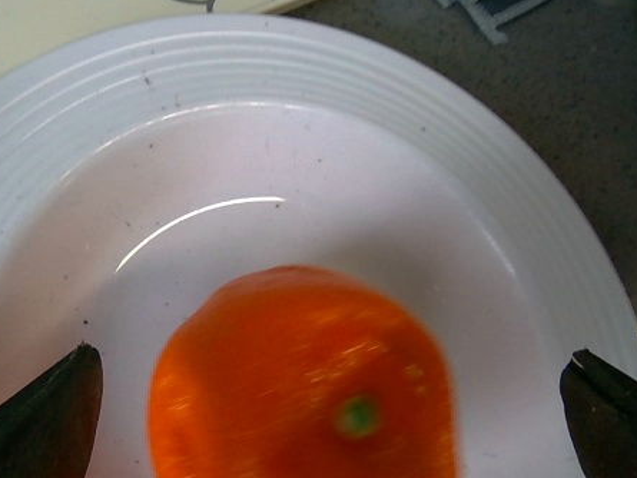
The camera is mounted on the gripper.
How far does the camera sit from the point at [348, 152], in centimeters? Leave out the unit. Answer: 18.3
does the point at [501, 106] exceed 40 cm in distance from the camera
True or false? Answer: false
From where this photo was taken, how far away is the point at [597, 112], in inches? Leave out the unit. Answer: 10.5
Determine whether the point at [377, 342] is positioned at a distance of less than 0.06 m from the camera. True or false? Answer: false
